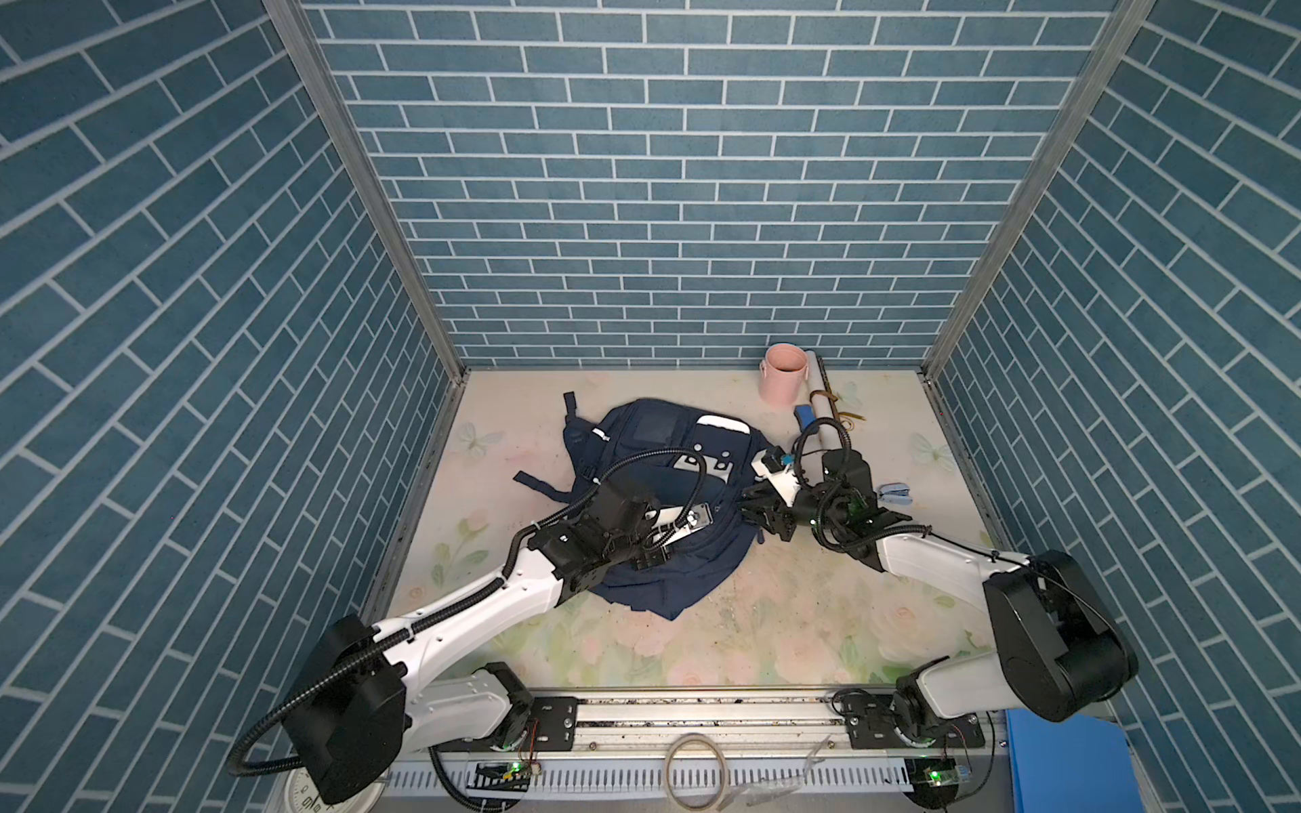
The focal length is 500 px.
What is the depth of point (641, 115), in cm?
82.5
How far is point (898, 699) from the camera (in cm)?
68.0
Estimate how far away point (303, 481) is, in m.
0.755
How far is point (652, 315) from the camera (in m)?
1.147
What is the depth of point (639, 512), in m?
0.631
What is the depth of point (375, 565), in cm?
94.8
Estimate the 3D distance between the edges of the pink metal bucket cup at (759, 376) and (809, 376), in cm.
11.1
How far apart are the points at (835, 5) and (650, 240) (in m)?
0.466
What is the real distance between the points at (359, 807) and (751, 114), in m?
1.171
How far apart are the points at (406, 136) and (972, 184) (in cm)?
100.8
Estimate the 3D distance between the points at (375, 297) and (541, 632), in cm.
69.0
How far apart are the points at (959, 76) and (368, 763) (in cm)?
115.2
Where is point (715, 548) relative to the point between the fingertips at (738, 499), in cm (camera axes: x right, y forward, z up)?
-4.4, -3.3, -7.5
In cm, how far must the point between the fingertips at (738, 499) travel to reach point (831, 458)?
19.5
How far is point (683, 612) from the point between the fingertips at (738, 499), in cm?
21.5
